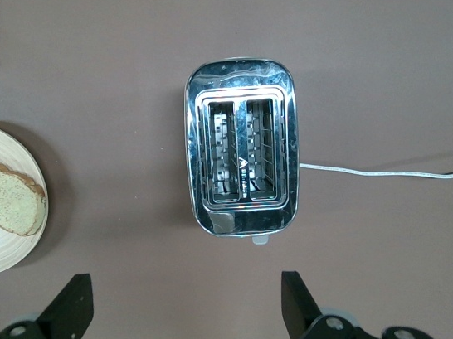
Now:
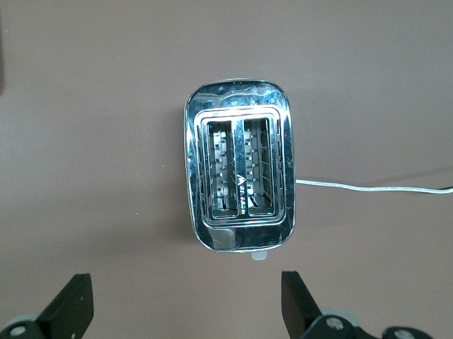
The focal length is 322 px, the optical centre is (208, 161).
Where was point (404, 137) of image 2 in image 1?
[410, 120]
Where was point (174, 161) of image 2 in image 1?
[174, 143]
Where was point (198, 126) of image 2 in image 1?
[199, 107]
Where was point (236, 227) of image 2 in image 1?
[237, 211]
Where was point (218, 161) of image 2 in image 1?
[219, 143]
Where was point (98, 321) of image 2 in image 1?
[97, 303]
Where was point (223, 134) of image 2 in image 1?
[224, 116]
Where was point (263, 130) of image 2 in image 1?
[265, 112]
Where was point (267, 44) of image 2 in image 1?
[271, 22]
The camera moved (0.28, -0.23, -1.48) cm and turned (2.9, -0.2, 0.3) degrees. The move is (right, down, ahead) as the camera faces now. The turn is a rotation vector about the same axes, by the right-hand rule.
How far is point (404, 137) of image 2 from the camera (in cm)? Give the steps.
In image 1: (410, 120)
Lens distortion: small
Corrected for the turn = (410, 120) rotated by (-2.9, 0.2, -0.3) degrees = (410, 135)
Parallax in x = 410 - 404 = 6 px, too small to triangulate
Depth by eye ≈ 63.0 cm
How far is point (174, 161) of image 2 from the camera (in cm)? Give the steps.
In image 1: (174, 143)
Lens distortion: small
Corrected for the turn = (174, 143) rotated by (-2.9, 0.2, -0.3) degrees = (175, 159)
Parallax in y = 159 - 161 = -2 px, too small to triangulate
Depth by eye ≈ 64.0 cm
